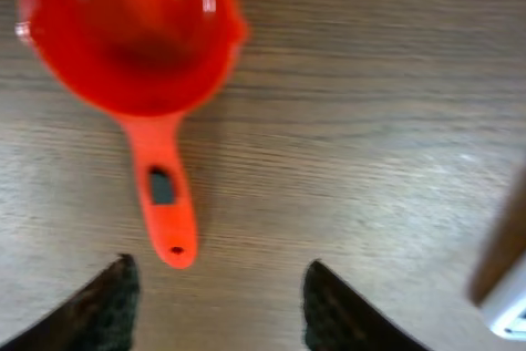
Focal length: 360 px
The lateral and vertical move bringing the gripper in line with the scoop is 32mm to the left and 57mm up.
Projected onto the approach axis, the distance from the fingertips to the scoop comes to 60mm.
